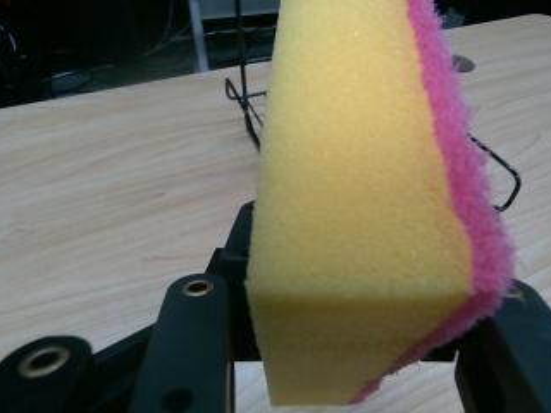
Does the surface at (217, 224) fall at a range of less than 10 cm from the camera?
No.
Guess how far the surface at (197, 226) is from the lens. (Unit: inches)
I'd estimate 10.9 in.
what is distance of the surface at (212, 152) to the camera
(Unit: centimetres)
That's 33.2 cm.
